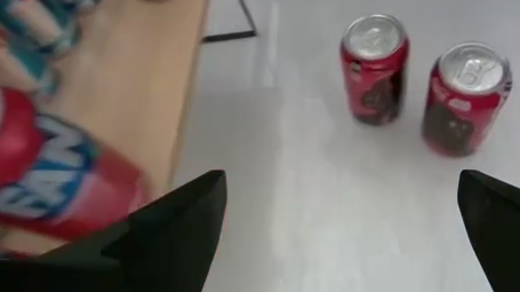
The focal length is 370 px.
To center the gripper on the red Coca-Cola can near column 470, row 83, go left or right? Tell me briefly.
The red Coca-Cola can near column 470, row 83? right.
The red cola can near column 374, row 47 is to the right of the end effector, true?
yes
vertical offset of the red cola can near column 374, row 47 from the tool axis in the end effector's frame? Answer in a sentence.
Offset is 0.004 metres up.
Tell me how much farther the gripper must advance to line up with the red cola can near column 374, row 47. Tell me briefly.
Roughly 0.232 metres ahead of the tips.
